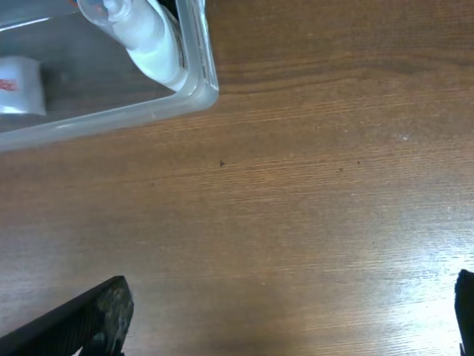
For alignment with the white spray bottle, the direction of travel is left.
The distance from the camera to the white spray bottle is nineteen centimetres.
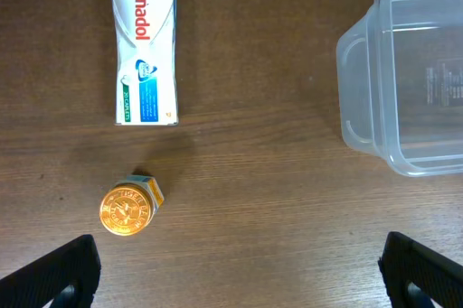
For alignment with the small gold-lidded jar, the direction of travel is left.
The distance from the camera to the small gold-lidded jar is twenty-two centimetres.
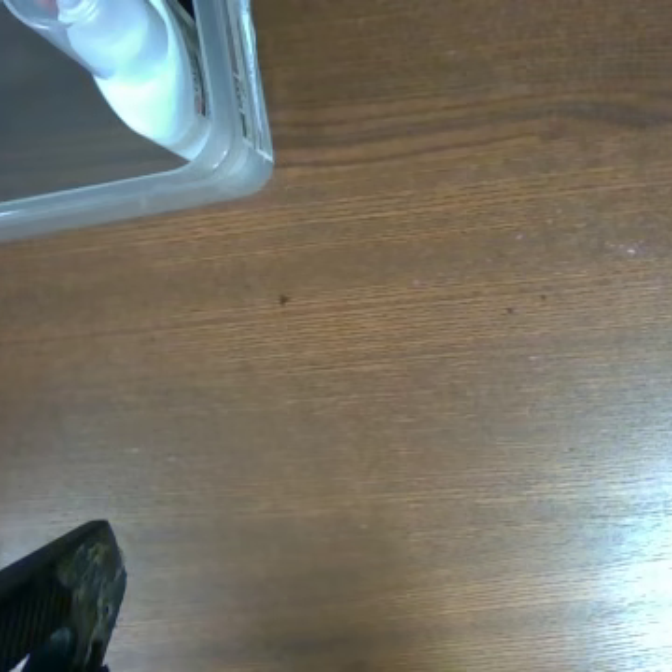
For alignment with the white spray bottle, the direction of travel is left.
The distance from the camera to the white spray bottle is nineteen centimetres.
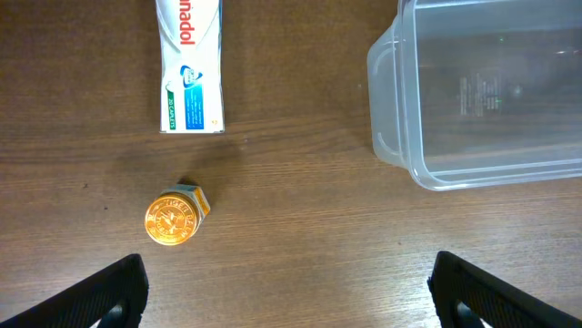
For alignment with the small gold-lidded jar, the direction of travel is left.
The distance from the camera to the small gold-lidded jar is twenty-two centimetres.
